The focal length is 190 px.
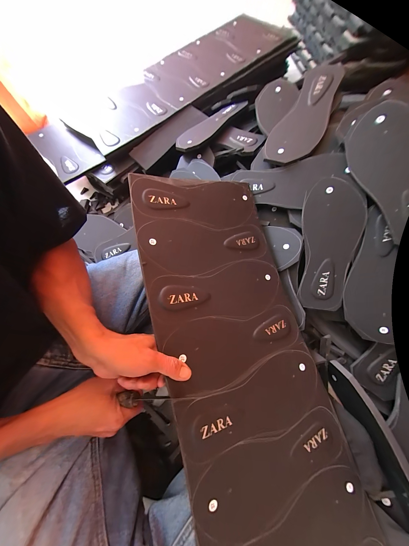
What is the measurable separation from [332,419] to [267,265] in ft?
0.906

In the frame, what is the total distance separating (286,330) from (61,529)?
1.280 ft

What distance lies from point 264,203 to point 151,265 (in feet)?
0.922

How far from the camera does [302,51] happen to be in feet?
2.260

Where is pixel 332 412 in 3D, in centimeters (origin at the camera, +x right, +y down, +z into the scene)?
(21.3, 23.2, 31.3)

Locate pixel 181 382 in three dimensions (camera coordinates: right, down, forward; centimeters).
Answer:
(-3.0, 14.3, 24.6)

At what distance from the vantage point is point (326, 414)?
1.013 ft

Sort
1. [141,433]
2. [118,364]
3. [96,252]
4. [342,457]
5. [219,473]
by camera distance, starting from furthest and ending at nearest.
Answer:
[96,252]
[141,433]
[342,457]
[219,473]
[118,364]

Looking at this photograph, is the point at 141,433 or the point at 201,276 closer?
the point at 201,276

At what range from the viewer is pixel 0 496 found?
23.8 centimetres

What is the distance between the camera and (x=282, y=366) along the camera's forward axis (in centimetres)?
31.7

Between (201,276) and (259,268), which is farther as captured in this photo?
(259,268)

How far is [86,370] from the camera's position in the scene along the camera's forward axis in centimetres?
32.0

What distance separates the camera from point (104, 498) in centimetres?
25.0

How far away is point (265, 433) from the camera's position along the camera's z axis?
27.5 centimetres

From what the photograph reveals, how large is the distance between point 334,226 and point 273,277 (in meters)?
0.149

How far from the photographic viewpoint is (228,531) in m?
0.228

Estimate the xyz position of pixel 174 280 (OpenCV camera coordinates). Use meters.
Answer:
(-0.047, 0.011, 0.291)

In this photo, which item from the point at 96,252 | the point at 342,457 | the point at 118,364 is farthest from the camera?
the point at 96,252

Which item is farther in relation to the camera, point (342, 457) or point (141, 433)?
point (141, 433)

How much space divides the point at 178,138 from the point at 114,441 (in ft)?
2.212

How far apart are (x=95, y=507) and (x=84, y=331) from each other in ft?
0.734

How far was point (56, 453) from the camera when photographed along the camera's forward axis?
0.864 ft
